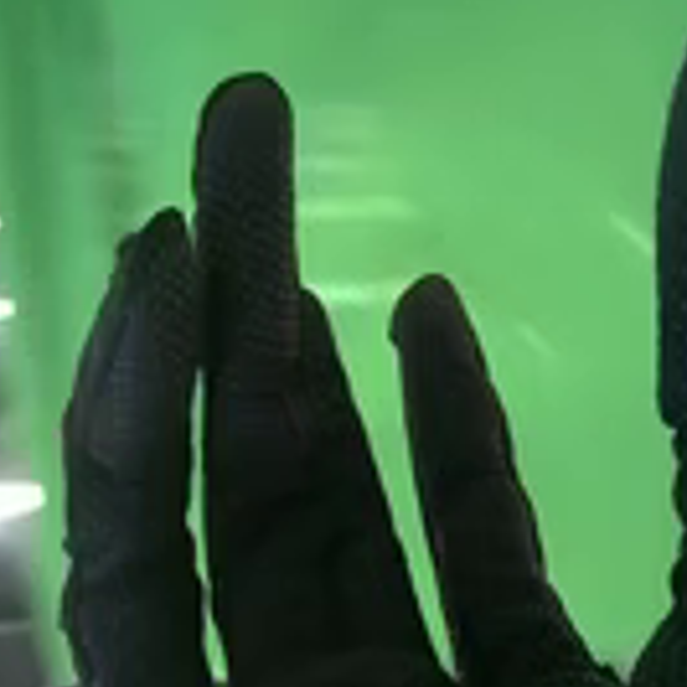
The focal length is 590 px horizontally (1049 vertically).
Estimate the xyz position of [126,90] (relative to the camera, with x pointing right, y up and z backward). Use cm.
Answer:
(-41.6, 27.3, -113.9)

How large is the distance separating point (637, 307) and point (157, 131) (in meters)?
0.986

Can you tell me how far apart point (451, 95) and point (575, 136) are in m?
0.245

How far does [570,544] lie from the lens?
51.36 inches

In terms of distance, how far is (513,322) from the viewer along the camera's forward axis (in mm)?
1197

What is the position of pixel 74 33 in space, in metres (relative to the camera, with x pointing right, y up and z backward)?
(-0.507, 0.330, -1.123)

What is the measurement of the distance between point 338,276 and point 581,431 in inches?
21.95

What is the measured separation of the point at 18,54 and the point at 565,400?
45.55 inches

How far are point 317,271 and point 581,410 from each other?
58.6cm

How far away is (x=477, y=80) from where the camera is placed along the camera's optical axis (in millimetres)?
1106

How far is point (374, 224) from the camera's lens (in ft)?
3.845

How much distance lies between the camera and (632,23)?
106.1 centimetres

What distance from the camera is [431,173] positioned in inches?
45.09

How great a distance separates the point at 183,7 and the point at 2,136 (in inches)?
14.98

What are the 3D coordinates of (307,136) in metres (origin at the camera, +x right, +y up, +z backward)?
(-0.069, 0.226, -1.143)

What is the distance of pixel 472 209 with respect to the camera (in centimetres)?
115.5

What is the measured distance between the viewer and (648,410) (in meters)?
1.221

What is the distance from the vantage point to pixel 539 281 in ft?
3.858
